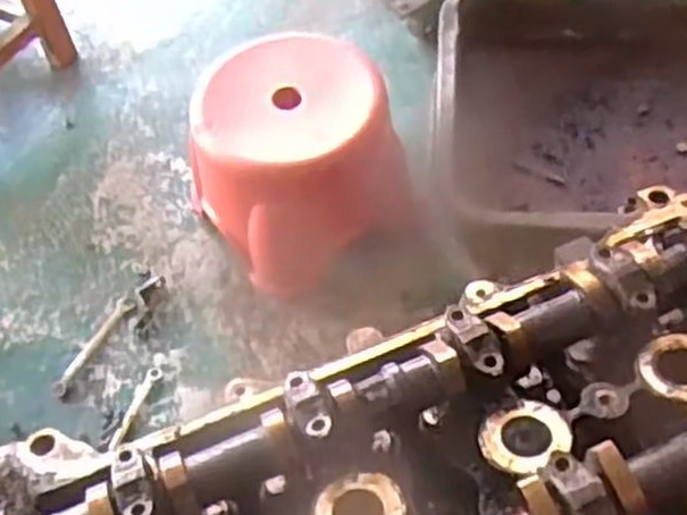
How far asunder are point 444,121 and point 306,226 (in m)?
0.215

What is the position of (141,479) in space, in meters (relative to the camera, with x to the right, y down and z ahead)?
(-0.091, 0.100, 0.397)

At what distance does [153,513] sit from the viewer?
15.72 inches

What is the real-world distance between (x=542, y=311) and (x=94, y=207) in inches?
33.62

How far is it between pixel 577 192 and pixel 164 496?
0.884m

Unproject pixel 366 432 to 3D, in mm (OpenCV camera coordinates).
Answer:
(11, 84, 424)

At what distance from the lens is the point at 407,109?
1.218 metres

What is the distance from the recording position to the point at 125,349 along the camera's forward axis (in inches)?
40.83

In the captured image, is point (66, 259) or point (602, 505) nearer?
point (602, 505)

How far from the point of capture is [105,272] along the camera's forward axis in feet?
3.623

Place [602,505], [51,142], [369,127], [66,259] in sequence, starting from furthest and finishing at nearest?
[51,142] → [66,259] → [369,127] → [602,505]

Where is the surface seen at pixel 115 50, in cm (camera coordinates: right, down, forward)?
(-34.0, -30.8, 130.7)

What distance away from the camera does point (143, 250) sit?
1120 millimetres

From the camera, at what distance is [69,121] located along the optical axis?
4.135 feet

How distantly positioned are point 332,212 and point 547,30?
0.383 meters

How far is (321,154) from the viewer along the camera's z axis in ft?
3.216

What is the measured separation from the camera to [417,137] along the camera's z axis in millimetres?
1219

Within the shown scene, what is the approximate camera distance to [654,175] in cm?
117.1

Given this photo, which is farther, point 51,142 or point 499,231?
point 51,142

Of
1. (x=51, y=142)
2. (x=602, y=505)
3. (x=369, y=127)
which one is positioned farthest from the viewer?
(x=51, y=142)

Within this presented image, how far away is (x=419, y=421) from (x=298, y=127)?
58.1cm

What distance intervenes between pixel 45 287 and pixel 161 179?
0.688 ft

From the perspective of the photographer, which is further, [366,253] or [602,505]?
[366,253]
